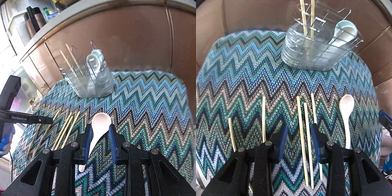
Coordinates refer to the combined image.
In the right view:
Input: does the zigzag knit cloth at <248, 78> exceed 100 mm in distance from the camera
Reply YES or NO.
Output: YES
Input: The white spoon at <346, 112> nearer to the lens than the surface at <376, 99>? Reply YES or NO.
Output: YES
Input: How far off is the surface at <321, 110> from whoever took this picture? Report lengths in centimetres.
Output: 18.9 cm
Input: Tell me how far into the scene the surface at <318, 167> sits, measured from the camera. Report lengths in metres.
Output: 0.147 m
